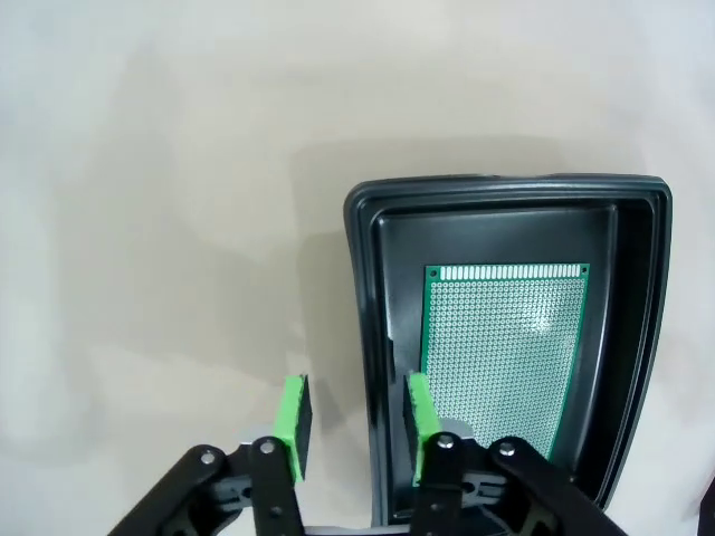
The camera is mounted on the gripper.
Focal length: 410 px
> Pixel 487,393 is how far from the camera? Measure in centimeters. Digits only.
18.1
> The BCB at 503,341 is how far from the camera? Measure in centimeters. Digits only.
17.4
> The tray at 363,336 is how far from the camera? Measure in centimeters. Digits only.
13.2
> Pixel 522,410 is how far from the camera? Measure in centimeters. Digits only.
18.5
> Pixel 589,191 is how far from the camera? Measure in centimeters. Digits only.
13.2
